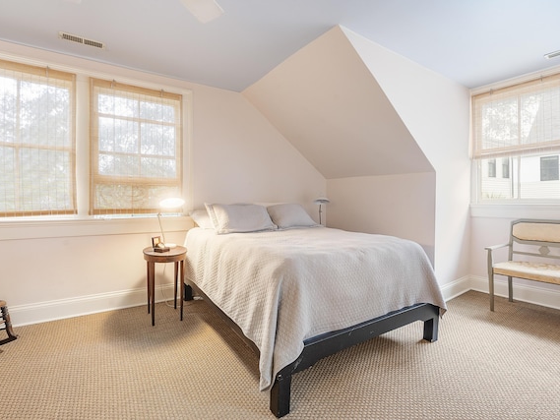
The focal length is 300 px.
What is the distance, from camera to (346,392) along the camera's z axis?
170cm

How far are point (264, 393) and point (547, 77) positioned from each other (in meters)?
3.95

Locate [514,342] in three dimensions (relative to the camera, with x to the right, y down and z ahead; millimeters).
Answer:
(1821, 1032, 2271)

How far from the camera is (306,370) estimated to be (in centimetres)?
192

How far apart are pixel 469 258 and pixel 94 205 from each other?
13.9 ft

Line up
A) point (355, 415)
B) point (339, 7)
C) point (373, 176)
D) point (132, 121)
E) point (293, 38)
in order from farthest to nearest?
point (373, 176) > point (132, 121) > point (293, 38) > point (339, 7) > point (355, 415)

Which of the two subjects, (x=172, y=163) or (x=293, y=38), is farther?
(x=172, y=163)

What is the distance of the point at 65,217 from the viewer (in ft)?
9.21

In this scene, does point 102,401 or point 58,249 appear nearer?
point 102,401

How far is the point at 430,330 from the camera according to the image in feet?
7.48

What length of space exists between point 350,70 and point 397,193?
1.51 metres

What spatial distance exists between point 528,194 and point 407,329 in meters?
2.16

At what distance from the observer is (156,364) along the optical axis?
198cm

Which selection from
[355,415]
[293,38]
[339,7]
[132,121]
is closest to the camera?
[355,415]

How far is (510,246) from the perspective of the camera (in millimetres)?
3152

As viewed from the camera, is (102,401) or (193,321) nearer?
(102,401)

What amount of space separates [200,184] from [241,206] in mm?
599

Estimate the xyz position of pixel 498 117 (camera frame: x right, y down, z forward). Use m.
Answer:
(2.52, -1.07, 3.38)

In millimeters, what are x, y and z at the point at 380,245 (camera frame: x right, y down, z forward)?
(732, 257, 2143)

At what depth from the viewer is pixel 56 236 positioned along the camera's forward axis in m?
2.71

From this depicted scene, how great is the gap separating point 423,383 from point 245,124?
10.4 feet

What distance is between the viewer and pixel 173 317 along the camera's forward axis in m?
2.77

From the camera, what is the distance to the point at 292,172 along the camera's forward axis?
4.12m
